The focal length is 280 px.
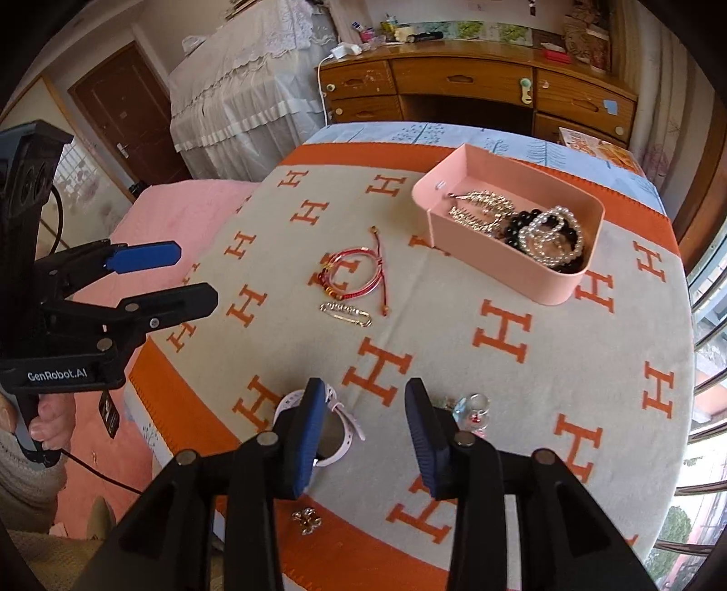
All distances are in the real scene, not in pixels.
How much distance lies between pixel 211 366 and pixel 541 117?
104.3 cm

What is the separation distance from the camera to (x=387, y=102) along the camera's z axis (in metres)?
0.844

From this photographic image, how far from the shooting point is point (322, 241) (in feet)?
1.029

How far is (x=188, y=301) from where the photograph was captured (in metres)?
0.120

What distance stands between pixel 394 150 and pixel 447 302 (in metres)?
0.283

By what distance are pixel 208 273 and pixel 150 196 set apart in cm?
146.8

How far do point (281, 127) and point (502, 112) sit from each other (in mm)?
980

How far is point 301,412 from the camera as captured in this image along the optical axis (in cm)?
9.3

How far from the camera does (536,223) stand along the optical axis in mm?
227

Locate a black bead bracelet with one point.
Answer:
(516,227)

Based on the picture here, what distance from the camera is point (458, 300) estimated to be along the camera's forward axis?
23.2 centimetres

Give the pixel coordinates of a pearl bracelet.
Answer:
(550, 241)

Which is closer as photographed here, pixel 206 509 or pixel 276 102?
pixel 206 509

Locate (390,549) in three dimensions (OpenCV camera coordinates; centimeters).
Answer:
(1.9, 17.3, 14.8)

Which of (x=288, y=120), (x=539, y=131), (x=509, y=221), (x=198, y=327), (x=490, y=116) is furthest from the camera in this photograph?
(x=288, y=120)

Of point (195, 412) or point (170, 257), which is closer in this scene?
point (170, 257)

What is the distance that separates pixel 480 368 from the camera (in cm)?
19.9

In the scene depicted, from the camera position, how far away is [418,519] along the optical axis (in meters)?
0.157

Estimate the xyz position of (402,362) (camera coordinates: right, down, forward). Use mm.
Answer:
(31, 39, 220)
